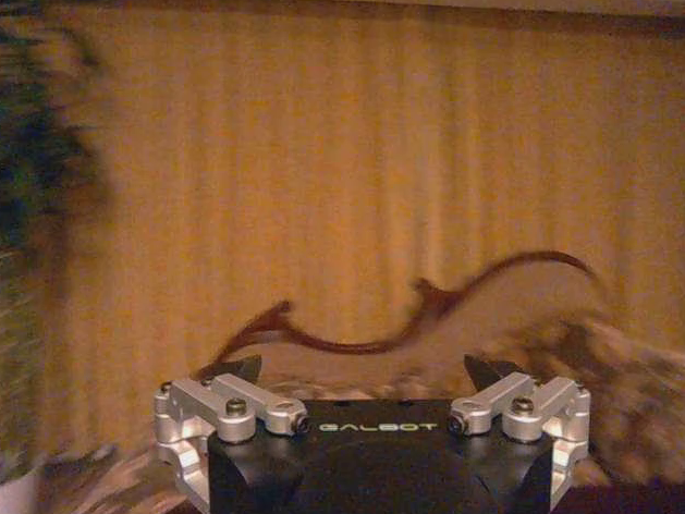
Question: what is distance of pixel (662, 239) to the camera
Answer: The depth of pixel (662, 239) is 2.0 meters.

Question: Range to pixel (187, 164)?
Answer: The distance from the camera to pixel (187, 164) is 1.8 meters.

Question: How much distance separates the camera from pixel (652, 106)?
Answer: The z-distance from the camera to pixel (652, 106) is 2.0 meters.

Question: Depth reading at pixel (242, 272)?
Answer: In this image, the depth of pixel (242, 272) is roughly 1.8 meters.

Question: In three-dimensional space, how far apart are pixel (322, 135) and pixel (242, 272)?
Answer: distance from pixel (322, 135) to pixel (242, 272) is roughly 0.7 meters

Question: Report the depth value at pixel (322, 135).
Answer: Along the camera's viewing axis, pixel (322, 135) is 1.9 meters out.

Question: Along the viewing direction, how far away is pixel (207, 159)?
Answer: Pixel (207, 159) lies at roughly 1.8 meters from the camera.

